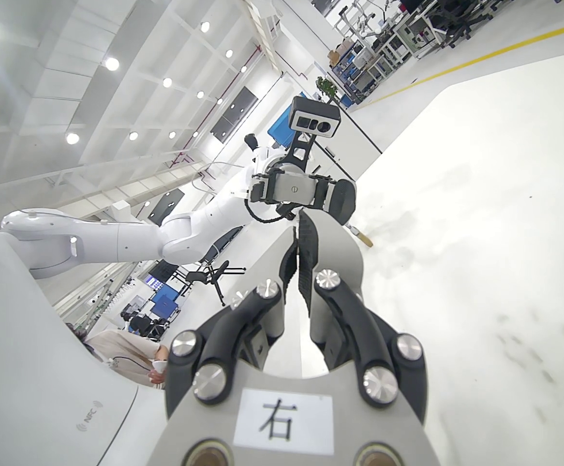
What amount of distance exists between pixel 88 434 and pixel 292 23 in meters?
6.375

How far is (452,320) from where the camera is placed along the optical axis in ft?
0.674

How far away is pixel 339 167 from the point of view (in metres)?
1.993

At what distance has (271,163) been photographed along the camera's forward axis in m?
0.387

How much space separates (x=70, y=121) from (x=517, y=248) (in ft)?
15.696

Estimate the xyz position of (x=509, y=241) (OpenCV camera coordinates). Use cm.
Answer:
(21.6, 0.9, 20.1)

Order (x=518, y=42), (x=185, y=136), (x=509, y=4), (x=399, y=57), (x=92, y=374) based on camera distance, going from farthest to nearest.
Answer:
1. (x=185, y=136)
2. (x=399, y=57)
3. (x=509, y=4)
4. (x=518, y=42)
5. (x=92, y=374)

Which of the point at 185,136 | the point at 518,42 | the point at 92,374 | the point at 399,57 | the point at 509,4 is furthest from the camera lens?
the point at 185,136

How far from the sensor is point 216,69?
5195 millimetres

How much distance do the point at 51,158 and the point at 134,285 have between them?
8.976 feet

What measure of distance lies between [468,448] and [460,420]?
0.018m

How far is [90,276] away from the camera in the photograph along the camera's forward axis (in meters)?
4.625

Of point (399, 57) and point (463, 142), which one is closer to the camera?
point (463, 142)

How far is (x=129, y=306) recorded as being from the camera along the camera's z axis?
4693 mm

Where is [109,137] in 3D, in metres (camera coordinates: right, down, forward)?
(-3.142, -1.739, 4.069)

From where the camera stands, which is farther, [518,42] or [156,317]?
[156,317]

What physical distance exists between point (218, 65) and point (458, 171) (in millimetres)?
6350

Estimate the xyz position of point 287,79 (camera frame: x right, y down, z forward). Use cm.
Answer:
(17.4, -397.1, 572.5)

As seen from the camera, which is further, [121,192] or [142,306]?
[121,192]

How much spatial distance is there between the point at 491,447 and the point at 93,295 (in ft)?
20.301

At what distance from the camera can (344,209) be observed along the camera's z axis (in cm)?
28.6

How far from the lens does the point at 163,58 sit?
3742 mm

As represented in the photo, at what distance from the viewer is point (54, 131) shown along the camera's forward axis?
3.062 meters
